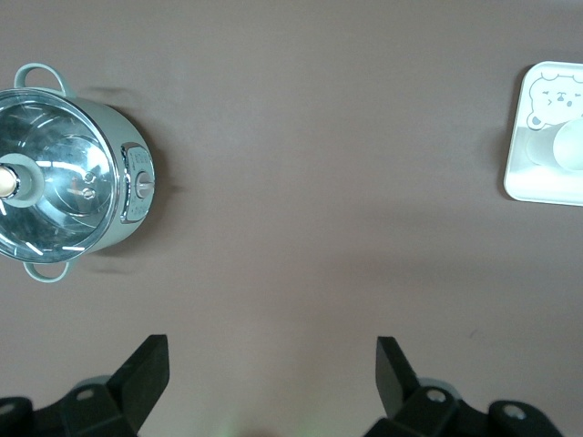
Estimate the camera's range to point <457, 178>. Measure in cm. Tell me briefly.
Answer:
59.5 centimetres from the camera.
what is distance of point <291, 228> to the camera
Measure in cm. Tell me briefly.
Answer:
Around 61.9 centimetres.
Can you tell how far point <280, 401> is from the camera (cm)? Answer in a sentence.
Answer:
I'd estimate 67.5 centimetres.
What's the z-distance of point <171, 320> from the camera (cm)? Answer in a sentence.
Answer:
Point <171, 320> sits about 65.6 centimetres away.
Please report the distance between the lens and point <460, 213>. Measure in cm. Answer in a sentence.
Answer:
Its depth is about 60.4 centimetres.
Quick one: depth of point <182, 150> (cm)? Answer in a sentence.
Answer:
I'd estimate 60.2 centimetres.
